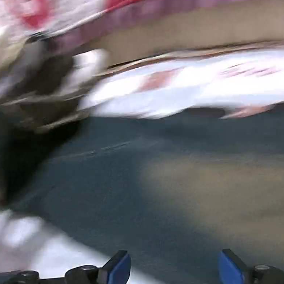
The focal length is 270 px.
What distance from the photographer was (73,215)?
0.313m

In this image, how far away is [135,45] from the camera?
1.859 feet

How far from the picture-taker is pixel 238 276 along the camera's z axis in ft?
0.293

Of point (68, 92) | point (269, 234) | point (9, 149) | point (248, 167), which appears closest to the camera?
point (269, 234)

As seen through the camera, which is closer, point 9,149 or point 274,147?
point 274,147

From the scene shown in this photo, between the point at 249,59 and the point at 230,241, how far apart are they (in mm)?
320

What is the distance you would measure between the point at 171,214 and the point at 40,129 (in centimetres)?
32.8

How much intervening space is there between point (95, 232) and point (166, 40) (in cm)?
40.3

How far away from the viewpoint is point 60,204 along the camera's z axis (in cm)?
33.9

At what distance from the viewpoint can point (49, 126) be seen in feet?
1.611

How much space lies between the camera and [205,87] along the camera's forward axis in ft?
1.303

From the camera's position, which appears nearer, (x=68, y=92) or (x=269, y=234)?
(x=269, y=234)

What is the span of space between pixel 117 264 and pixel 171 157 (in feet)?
0.688

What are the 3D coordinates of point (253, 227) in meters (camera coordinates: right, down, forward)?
(0.088, 0.066, 0.197)

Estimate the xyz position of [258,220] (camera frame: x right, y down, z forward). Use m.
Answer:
(0.094, 0.061, 0.200)

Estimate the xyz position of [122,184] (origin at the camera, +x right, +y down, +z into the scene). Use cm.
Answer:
(-2.3, 4.9, 31.3)

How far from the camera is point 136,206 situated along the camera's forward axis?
0.277 meters

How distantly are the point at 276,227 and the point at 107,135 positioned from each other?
0.281m

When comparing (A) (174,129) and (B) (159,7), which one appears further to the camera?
(B) (159,7)

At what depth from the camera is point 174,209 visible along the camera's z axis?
0.821 feet

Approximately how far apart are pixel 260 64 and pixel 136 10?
10.26 inches

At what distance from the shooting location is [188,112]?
0.362m

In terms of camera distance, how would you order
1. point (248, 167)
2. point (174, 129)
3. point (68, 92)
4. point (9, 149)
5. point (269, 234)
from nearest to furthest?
1. point (269, 234)
2. point (248, 167)
3. point (174, 129)
4. point (9, 149)
5. point (68, 92)
